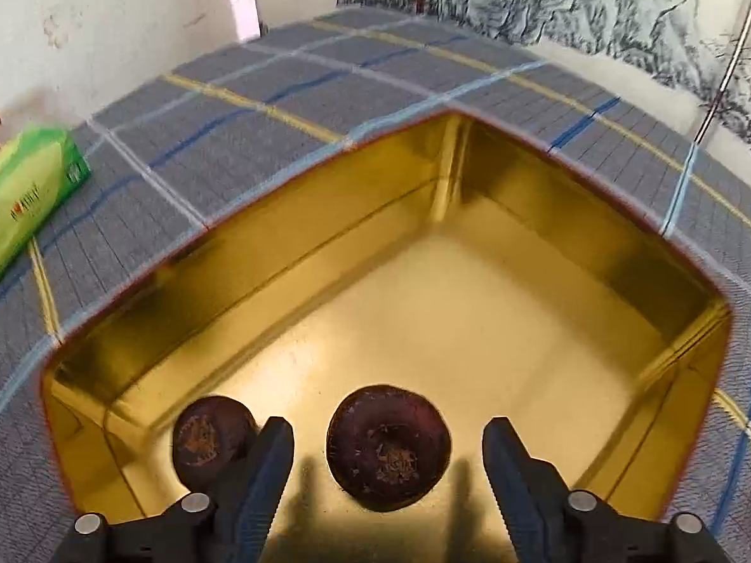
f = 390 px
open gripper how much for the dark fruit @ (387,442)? about 4.0 cm
